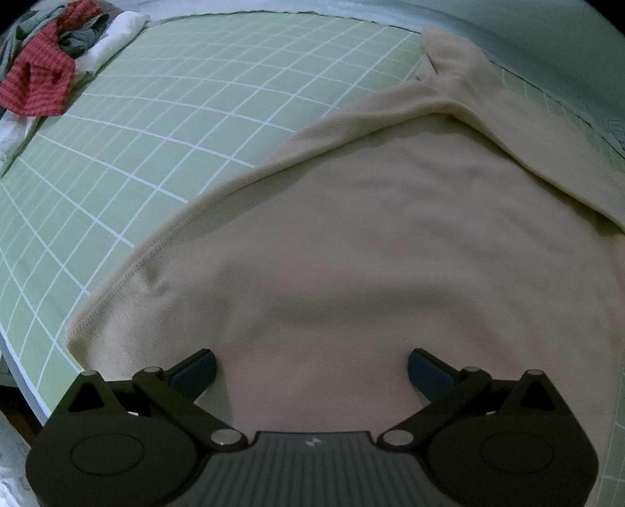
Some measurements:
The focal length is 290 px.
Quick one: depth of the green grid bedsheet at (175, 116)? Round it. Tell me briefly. The green grid bedsheet at (175, 116) lies at roughly 8 in from the camera.
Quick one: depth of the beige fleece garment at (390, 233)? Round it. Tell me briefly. The beige fleece garment at (390, 233) lies at roughly 6 in from the camera.
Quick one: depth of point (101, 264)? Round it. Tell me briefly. Point (101, 264) lies at roughly 6 in from the camera.
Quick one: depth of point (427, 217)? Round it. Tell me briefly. Point (427, 217) lies at roughly 6 in from the camera.
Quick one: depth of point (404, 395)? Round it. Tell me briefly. Point (404, 395) lies at roughly 5 in from the camera.
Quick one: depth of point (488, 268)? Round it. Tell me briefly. Point (488, 268) lies at roughly 6 in from the camera.
